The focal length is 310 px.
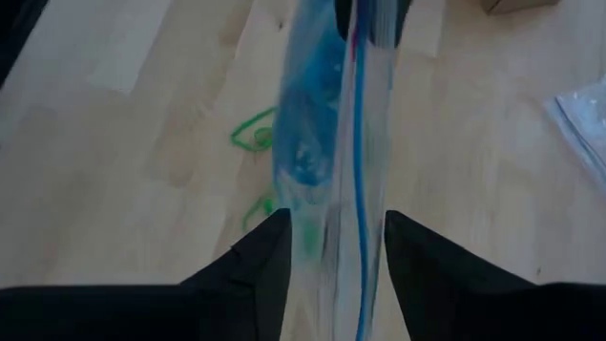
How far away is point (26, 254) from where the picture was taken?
0.879ft

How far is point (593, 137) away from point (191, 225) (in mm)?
439

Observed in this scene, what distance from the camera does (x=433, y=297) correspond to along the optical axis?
0.068m

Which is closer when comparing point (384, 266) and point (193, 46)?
point (384, 266)

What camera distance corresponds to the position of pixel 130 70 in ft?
1.034

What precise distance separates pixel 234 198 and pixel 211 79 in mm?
126

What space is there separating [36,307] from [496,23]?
0.462 meters

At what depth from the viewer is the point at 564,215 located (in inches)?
12.46

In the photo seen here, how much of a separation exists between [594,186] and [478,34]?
8.20 inches

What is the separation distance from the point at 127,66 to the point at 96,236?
0.557ft

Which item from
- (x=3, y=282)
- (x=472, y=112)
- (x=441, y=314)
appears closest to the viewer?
(x=441, y=314)

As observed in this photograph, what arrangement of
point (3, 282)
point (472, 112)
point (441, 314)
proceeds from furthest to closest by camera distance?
1. point (472, 112)
2. point (3, 282)
3. point (441, 314)

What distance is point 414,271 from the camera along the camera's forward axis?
0.252 ft

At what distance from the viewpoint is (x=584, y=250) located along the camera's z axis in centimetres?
31.0

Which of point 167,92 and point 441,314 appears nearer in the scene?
point 441,314

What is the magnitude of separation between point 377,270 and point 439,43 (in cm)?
26.2

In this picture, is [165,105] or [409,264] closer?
[409,264]

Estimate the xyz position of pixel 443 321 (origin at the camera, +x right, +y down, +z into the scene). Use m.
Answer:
(0.030, 0.032, 0.065)

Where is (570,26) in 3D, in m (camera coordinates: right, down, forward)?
(0.326, -0.176, 0.372)

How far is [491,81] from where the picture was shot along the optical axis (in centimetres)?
34.6

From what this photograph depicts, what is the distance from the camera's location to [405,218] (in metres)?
0.093

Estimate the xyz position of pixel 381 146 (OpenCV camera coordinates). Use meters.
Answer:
(0.081, -0.024, 0.318)

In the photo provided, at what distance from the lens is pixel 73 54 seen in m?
0.314
